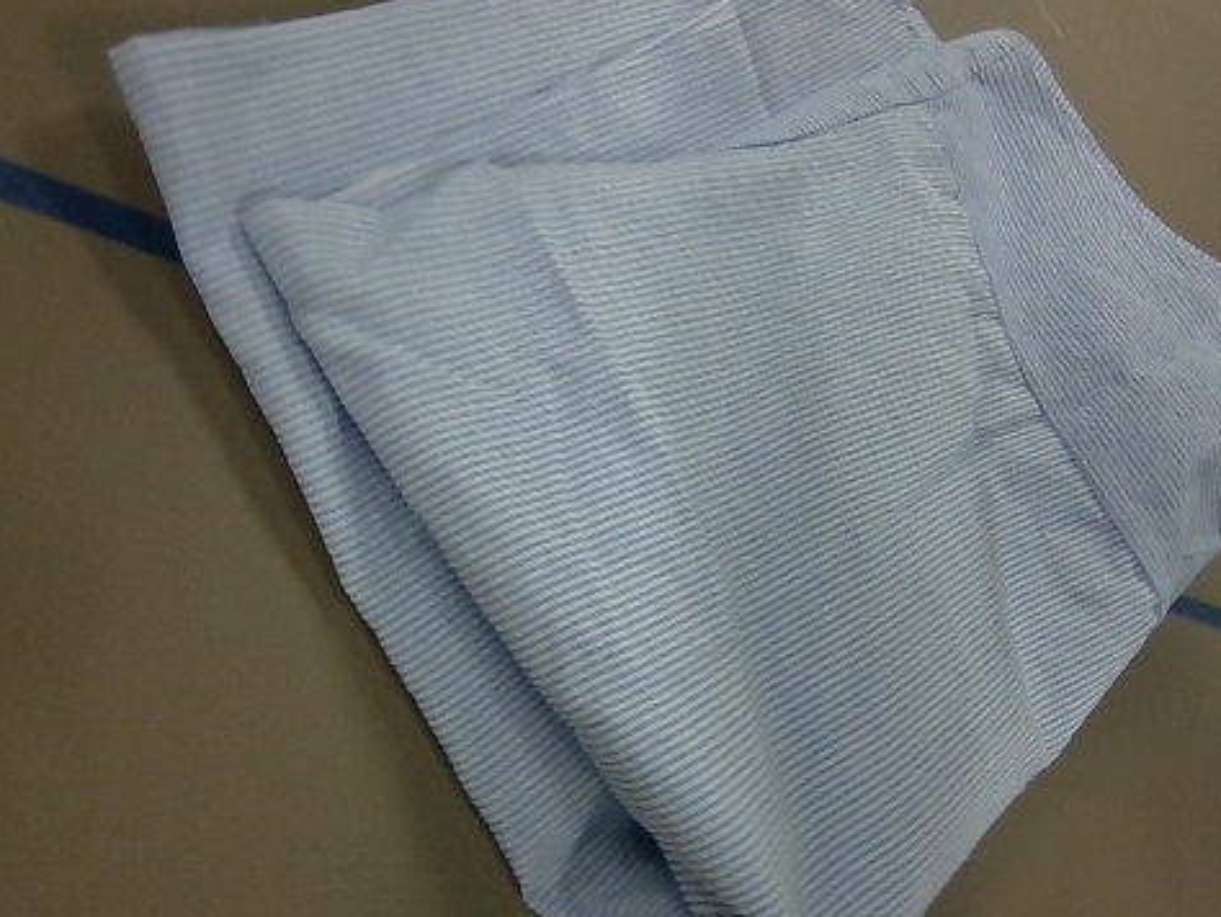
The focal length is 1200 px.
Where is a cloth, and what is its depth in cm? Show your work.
Position in the image: (766, 423)
Opposite edges: (338, 15), (1052, 758)
Apparent size = sqrt((1052 - 338)^2 + (758 - 15)^2) = 1030 px
Physical size: about 32.1 cm
Depth = focal length * physical size / apparent size = 1200 * 32.1 / 1030 = 37.4 cm
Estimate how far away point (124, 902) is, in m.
0.255
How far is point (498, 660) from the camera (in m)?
0.304
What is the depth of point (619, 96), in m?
0.373
